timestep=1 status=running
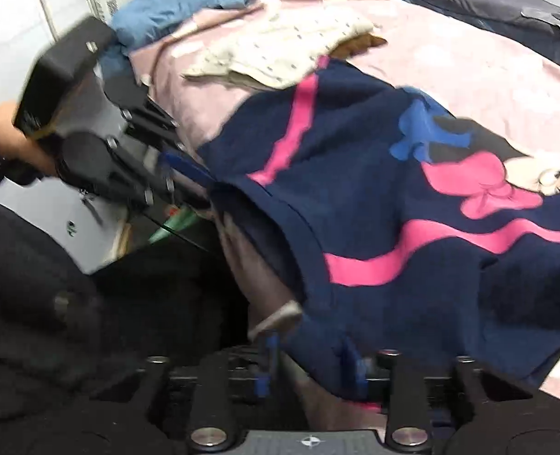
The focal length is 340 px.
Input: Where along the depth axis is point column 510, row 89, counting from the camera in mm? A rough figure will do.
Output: Point column 510, row 89 appears at a camera distance of 373 mm.
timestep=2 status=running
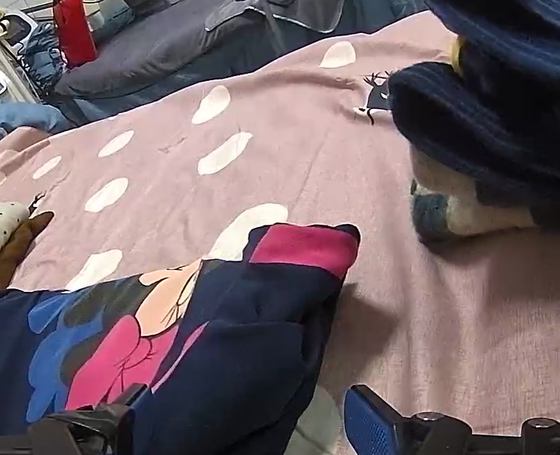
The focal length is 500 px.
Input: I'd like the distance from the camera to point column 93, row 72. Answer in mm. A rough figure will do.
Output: The camera depth at point column 93, row 72 is 1752 mm.
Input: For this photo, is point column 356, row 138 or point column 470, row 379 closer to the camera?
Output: Comparing point column 356, row 138 with point column 470, row 379, the nearer to the camera is point column 470, row 379.
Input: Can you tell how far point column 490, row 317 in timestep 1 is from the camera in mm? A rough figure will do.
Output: Point column 490, row 317 in timestep 1 has a depth from the camera of 161 mm.
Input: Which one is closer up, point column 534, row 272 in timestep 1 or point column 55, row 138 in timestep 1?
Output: Comparing how far point column 534, row 272 in timestep 1 and point column 55, row 138 in timestep 1 are from the camera, the nearer is point column 534, row 272 in timestep 1.
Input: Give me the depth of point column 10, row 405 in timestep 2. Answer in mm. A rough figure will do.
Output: The camera depth at point column 10, row 405 in timestep 2 is 315 mm.
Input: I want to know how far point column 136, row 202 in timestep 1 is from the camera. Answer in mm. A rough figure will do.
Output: Point column 136, row 202 in timestep 1 has a depth from the camera of 238 mm.
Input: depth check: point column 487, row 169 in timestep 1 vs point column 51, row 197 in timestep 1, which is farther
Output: Of point column 487, row 169 in timestep 1 and point column 51, row 197 in timestep 1, the camera is farther from point column 51, row 197 in timestep 1.
